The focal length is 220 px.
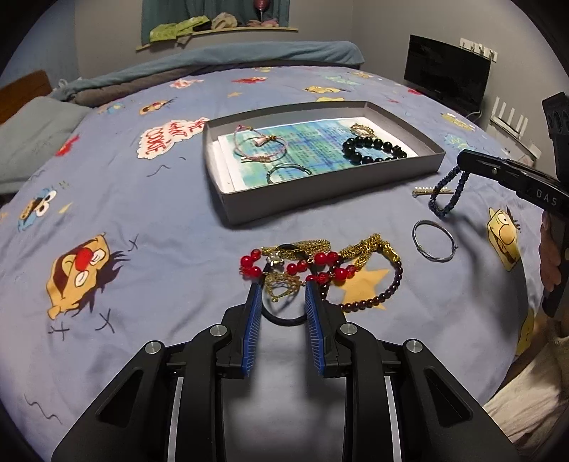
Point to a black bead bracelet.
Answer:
(372, 151)

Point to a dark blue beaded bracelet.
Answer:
(448, 193)

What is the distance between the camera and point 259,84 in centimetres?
57.2

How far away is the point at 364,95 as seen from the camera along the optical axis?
1.691ft

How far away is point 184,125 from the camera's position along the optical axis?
34.6cm

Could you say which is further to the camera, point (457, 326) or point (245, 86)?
point (245, 86)

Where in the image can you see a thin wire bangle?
(285, 172)

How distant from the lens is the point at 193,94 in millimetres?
524

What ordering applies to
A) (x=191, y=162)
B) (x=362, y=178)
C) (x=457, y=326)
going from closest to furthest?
(x=457, y=326) → (x=362, y=178) → (x=191, y=162)

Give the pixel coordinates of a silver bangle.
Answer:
(435,241)

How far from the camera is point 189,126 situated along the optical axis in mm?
342

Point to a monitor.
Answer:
[446,76]

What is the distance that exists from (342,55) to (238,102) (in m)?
0.987

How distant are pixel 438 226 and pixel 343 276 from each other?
12.2cm

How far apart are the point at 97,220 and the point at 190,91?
22.87 inches

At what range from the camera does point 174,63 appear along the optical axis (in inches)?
28.06

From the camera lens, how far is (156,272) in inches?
5.89

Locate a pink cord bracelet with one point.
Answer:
(259, 144)

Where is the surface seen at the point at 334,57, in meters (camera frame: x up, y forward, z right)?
(1.011, 0.916, 0.282)

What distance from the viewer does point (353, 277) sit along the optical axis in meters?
0.151

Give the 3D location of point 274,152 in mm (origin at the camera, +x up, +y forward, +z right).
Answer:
(104, 263, -13)

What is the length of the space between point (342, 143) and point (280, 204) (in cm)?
16.6

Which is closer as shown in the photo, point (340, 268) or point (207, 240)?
point (340, 268)
